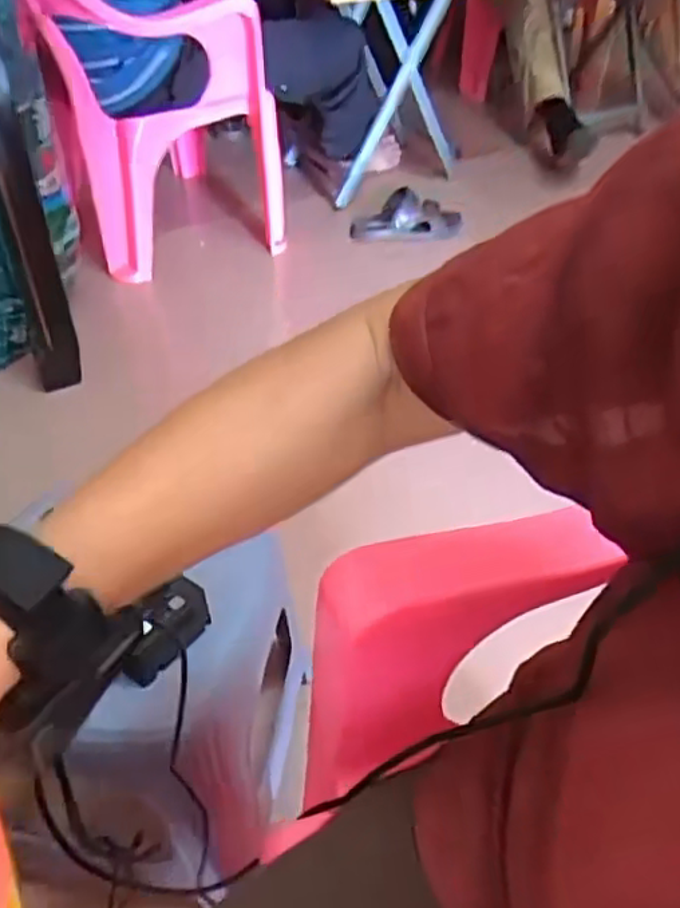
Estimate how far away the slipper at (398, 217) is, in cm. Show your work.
Edge pixels: (350, 224), (462, 221)
Actual span across the view ≈ 25.7 cm
Apparent span = sqrt((462 - 350)^2 + (224 - 221)^2) = 112 px
Focal length ≈ 770 px
Depth = focal length * actual span / apparent span = 770 * 25.7 / 112 = 176.7 cm
